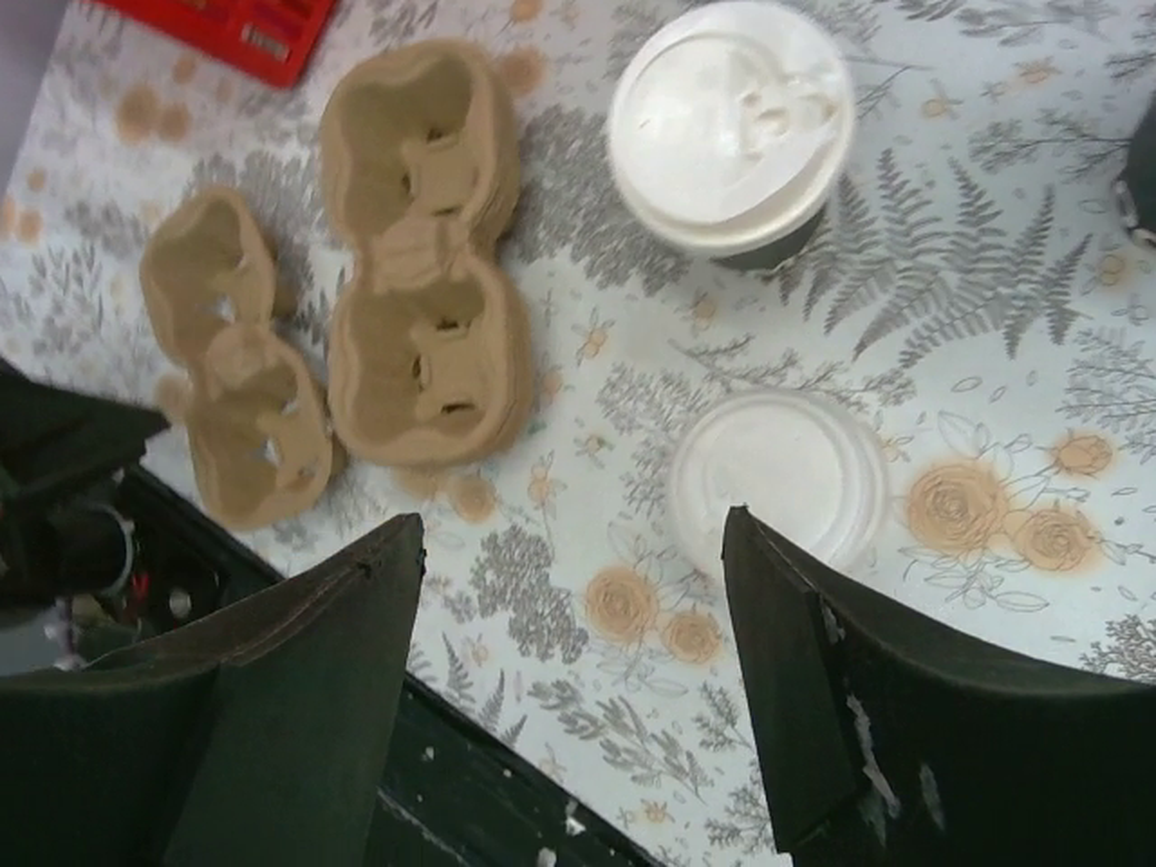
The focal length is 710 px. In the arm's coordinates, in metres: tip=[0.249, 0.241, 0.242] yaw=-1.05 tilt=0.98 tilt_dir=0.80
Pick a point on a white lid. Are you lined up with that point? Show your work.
White lid: pixel (788, 456)
Where the gripper would land, going straight down: (745, 502)
Error right in the image ≈ 0.024 m
Error up in the image ≈ 0.022 m
Image right, in the arm's axes = (cos(yaw), sin(yaw)) = (cos(-1.05), sin(-1.05)) = (0.498, -0.867)
Image up, in the arm's axes = (-sin(yaw), cos(yaw)) = (0.867, 0.498)
Move = error right * image right + error up * image up = 0.024 * (0.498, -0.867) + 0.022 * (0.867, 0.498) = (0.031, -0.010) m
Target = tip + move = (0.249, 0.241) + (0.031, -0.010) = (0.280, 0.231) m
Distance to move = sqrt(0.031^2 + (-0.010)^2) = 0.033 m
Lined up (within 0.02 m)? 0.033 >= 0.02, so no
